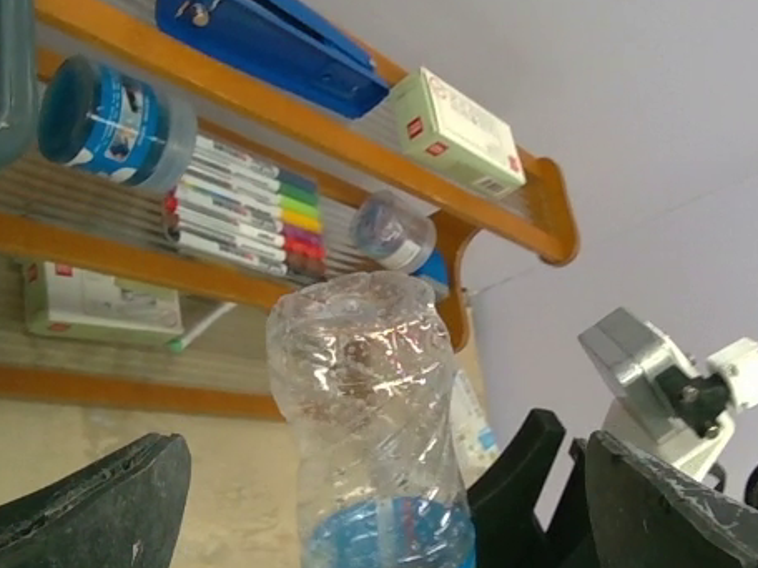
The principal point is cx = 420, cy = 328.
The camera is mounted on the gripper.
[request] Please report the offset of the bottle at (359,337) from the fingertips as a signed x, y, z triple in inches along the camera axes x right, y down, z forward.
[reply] (-0.4, -0.8, 2.7)
